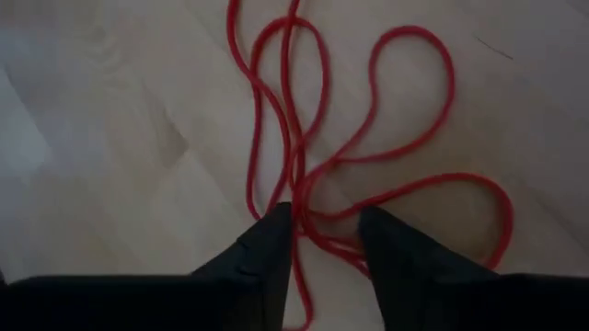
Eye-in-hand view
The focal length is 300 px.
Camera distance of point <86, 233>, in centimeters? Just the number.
17.7
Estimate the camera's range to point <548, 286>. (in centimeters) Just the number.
3.5
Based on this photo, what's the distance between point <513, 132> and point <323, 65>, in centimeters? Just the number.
6.7
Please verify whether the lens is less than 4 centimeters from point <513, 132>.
No.
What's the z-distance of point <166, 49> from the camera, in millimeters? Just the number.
143
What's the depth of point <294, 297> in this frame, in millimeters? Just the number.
125
